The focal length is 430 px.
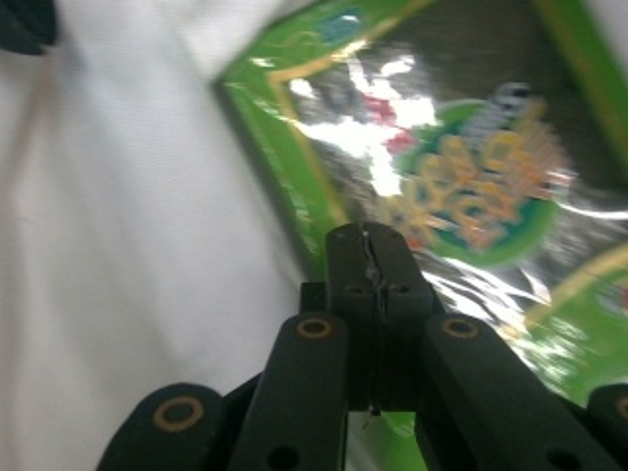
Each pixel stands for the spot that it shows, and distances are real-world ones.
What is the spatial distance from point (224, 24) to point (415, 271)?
0.271 ft

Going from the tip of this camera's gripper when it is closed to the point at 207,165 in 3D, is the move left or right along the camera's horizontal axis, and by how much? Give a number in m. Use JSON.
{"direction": "left", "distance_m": 0.040}

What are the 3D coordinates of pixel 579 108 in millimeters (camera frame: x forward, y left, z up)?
(122, -78, 37)

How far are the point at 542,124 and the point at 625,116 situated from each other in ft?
0.074

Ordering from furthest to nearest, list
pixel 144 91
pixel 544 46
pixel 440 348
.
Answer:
pixel 544 46 > pixel 144 91 > pixel 440 348

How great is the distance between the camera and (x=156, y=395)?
0.194ft

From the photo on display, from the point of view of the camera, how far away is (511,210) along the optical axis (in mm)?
121

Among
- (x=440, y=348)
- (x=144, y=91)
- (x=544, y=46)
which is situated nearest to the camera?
(x=440, y=348)

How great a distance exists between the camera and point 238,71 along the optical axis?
12.2cm

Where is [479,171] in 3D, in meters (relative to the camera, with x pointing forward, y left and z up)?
(0.123, -0.048, 0.019)

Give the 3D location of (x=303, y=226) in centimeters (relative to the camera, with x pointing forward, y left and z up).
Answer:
(12.0, 0.3, 0.3)

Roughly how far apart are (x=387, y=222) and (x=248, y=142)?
0.151 ft

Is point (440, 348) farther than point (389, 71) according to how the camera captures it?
No

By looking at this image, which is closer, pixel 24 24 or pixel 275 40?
pixel 24 24

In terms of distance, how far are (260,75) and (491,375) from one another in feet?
0.326

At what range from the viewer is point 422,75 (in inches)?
4.87

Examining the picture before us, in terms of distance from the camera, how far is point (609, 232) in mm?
118

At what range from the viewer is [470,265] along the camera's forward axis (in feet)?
0.394

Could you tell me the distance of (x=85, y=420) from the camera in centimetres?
11.8

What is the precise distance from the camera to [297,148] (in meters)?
0.122

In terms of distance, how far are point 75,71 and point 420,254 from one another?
9.9cm

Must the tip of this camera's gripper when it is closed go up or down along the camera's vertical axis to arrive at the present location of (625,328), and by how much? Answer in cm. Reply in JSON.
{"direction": "down", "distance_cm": 1.9}

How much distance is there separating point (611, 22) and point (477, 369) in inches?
4.19

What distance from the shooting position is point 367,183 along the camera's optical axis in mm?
122

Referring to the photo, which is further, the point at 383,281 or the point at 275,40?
the point at 275,40

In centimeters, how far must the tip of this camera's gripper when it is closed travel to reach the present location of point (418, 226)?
2.2

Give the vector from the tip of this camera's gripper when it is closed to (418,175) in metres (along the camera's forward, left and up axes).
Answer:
(0.011, -0.019, 0.024)
